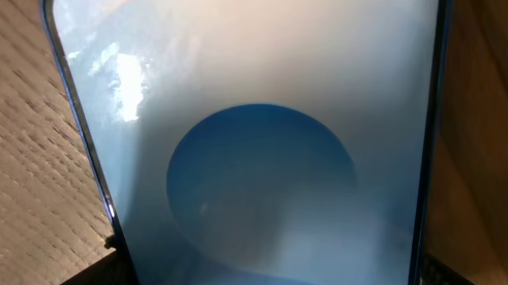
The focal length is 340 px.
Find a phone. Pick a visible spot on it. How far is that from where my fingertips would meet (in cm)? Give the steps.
Where the fingertips would meet: pixel (273, 271), depth ≈ 9.5 cm
Phone: pixel (251, 72), depth ≈ 6.7 cm
Ahead = object depth - fingertip depth = 6.7 - 9.5 = -2.8 cm
Right of the fingertips ≈ -0.4 cm
Down from the fingertips ≈ -5.0 cm
Distance = √(ahead² + right² + down²) = √((-2.8)² + (-0.4)² + (-5.0)²) = 5.7 cm
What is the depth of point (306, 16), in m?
0.063
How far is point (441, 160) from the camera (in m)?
0.080
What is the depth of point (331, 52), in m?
0.065
